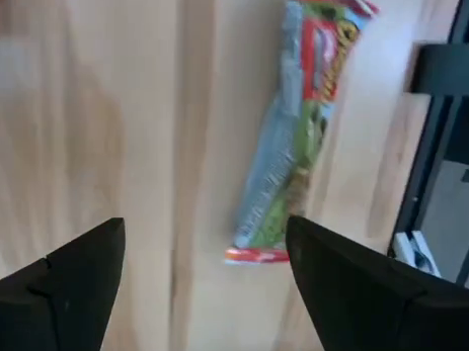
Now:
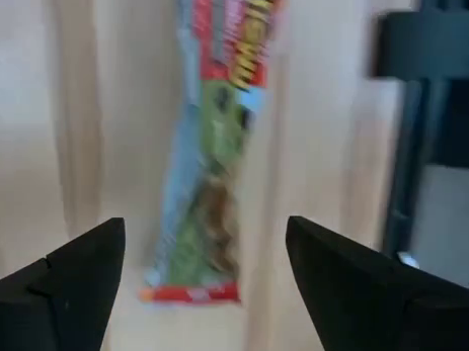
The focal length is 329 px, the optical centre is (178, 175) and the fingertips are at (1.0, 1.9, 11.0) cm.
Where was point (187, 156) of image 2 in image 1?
[271, 148]
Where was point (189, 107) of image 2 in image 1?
[286, 115]
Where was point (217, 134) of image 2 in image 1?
[309, 139]
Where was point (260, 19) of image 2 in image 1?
[343, 53]
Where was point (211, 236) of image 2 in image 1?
[290, 211]
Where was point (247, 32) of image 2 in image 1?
[334, 63]
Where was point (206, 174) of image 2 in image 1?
[294, 167]
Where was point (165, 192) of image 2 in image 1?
[250, 174]
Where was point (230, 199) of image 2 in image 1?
[308, 185]
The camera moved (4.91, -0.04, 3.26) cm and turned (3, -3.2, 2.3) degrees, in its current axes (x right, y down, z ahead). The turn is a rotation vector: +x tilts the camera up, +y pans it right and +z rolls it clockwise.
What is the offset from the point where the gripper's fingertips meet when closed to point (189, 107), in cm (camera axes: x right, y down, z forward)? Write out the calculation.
Same point in image 1: (286, 115)
Lens distortion: small
Without the rotation = (286, 115) rotated by (-3, 3.2, -2.3) degrees = (304, 127)
Parallax in x = 304 - 189 = 115 px
Pixels from centre = 304 - 178 = 126 px
Depth = (focal length * move right - pixels from centre * move ahead) / parallax = (329 * 4.91 - 126 * 3.26) / 115 = (1615.39 - 410.76) / 115 = 1204.63 / 115 = 10.5 cm
Right of the camera = (x - centre x) * depth / focal length = (189 - 178) * 10.5 / 329 = 0.4 cm
Down from the camera = (y - centre y) * depth / focal length = (107 - 175) * 10.5 / 329 = -2.2 cm
From the fingertips = (right, down, depth) - fingertips = (0.4, -2.2, 10.5) - (1.0, 1.9, 11.0) = (-0.6, -4.1, -0.5) cm
Between the fingers? no
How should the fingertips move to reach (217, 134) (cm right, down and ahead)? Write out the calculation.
Same point in image 1: (309, 139)
Lens distortion: small
Without the rotation = (309, 139) rotated by (-3, 3.2, -2.3) degrees = (329, 150)
Parallax in x = 329 - 217 = 112 px
Pixels from centre = 329 - 178 = 151 px
Depth = (focal length * move right - pixels from centre * move ahead) / parallax = (329 * 4.91 - 151 * 3.26) / 112 = (1615.39 - 492.26) / 112 = 1123.13 / 112 = 10.0 cm
Right of the camera = (x - centre x) * depth / focal length = (217 - 178) * 10.0 / 329 = 1.2 cm
Down from the camera = (y - centre y) * depth / focal length = (134 - 175) * 10.0 / 329 = -1.2 cm
From the fingertips = (right, down, depth) - fingertips = (1.2, -1.2, 10.0) - (1.0, 1.9, 11.0) = (0.2, -3.1, -1.0) cm
Between the fingers? no
